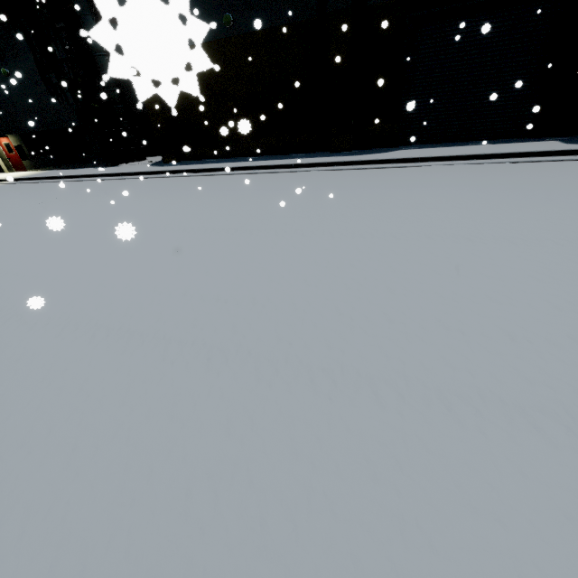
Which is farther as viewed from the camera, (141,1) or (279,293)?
(279,293)

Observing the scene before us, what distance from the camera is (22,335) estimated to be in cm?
430

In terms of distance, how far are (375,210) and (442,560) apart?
21.6ft

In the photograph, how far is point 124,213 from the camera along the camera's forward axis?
374 inches

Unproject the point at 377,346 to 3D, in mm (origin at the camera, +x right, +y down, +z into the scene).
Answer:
(1015, 661, 3332)

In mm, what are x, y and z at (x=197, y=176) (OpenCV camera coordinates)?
(-4366, -5356, 13766)

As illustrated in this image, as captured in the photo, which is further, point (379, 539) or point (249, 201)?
point (249, 201)

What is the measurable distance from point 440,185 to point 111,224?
9.73m

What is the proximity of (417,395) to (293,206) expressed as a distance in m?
6.48

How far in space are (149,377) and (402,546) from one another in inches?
111

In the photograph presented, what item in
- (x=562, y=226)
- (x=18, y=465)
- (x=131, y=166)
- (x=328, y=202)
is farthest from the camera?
(x=131, y=166)

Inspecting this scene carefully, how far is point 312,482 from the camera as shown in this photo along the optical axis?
2217mm

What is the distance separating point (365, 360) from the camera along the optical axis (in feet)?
10.4

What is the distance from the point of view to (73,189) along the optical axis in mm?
14477

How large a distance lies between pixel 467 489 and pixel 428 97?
1454 cm

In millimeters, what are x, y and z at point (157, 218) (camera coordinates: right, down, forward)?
(-3939, -2125, 8664)

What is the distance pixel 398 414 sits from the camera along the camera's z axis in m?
2.60

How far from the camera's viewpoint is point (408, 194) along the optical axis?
796 centimetres

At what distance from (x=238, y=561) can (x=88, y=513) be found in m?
1.24

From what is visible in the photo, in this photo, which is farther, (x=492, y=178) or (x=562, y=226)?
(x=492, y=178)

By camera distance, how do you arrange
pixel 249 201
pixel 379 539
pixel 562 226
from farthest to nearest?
1. pixel 249 201
2. pixel 562 226
3. pixel 379 539

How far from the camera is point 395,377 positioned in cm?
294

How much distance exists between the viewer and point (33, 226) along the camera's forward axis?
30.8ft
